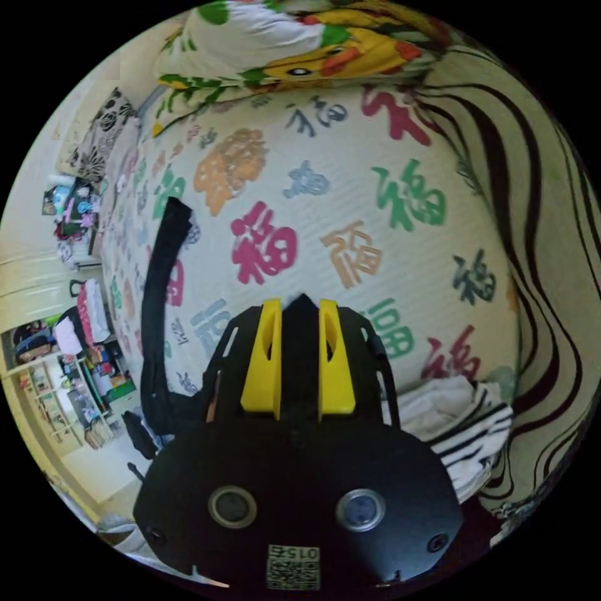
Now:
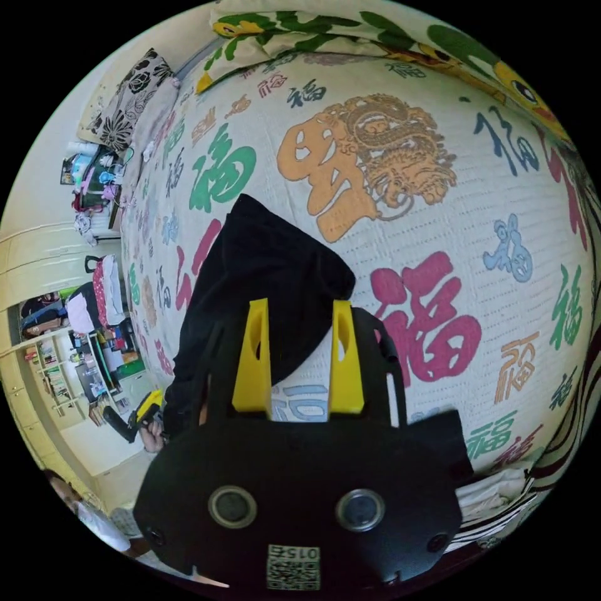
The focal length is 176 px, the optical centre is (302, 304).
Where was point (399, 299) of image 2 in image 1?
[242, 231]
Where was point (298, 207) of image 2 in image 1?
[201, 204]
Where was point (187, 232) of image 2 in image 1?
[153, 235]
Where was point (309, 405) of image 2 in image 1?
[217, 321]
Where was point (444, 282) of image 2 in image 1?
[262, 214]
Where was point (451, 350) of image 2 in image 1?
[277, 251]
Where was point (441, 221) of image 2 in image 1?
[257, 185]
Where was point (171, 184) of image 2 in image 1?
[141, 206]
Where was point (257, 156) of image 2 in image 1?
[185, 182]
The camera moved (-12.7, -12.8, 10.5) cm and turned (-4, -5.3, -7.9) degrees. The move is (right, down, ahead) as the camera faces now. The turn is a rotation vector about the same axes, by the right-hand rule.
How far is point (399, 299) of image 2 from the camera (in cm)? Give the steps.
Match in image 1: (242, 231)
Lens distortion: too large to triangulate
Depth by eye ≈ 12.9 cm
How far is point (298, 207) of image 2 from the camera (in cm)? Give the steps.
Match in image 1: (201, 204)
Lens distortion: too large to triangulate
Depth by eye ≈ 15.2 cm
